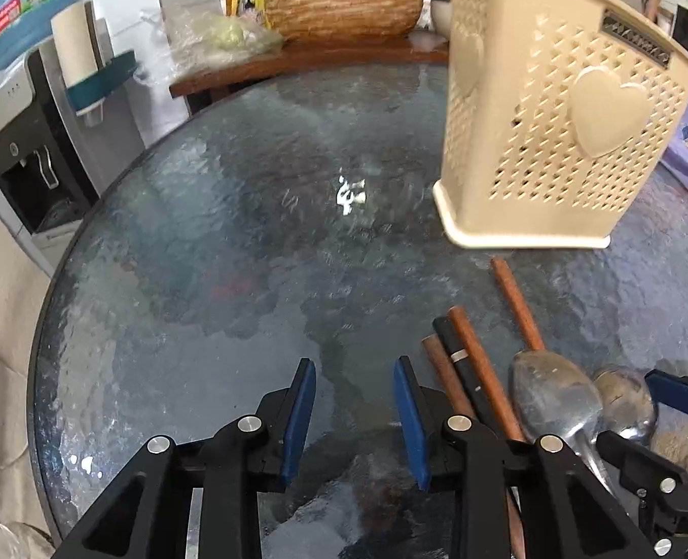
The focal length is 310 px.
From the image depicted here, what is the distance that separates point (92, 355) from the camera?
144 mm

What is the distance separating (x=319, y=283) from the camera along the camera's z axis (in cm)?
16.5

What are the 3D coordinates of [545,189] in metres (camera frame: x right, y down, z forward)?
(0.108, -0.049, 0.137)

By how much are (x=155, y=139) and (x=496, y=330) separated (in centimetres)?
89.2

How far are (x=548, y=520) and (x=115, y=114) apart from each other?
88.9cm

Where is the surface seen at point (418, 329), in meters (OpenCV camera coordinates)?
(0.036, 0.024, 0.145)

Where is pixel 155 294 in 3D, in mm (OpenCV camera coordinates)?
(-117, 9, 168)

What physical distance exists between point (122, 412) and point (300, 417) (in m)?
0.115

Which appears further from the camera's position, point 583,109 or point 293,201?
point 293,201

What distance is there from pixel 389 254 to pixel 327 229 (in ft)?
0.139

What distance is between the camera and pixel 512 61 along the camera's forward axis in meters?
0.083

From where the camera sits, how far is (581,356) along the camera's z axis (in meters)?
0.126

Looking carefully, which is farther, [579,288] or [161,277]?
[161,277]

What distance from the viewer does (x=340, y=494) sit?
0.103 m

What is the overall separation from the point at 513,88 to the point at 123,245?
0.266 metres

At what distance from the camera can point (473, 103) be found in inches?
4.56

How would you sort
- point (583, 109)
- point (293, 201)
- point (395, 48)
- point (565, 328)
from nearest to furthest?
point (583, 109) → point (565, 328) → point (293, 201) → point (395, 48)

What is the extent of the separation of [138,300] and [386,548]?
19.1 cm

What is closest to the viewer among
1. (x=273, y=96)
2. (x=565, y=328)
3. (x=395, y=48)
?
(x=565, y=328)

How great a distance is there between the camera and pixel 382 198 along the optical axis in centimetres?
20.4

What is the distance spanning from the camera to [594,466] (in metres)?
0.079

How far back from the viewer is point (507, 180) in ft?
0.441
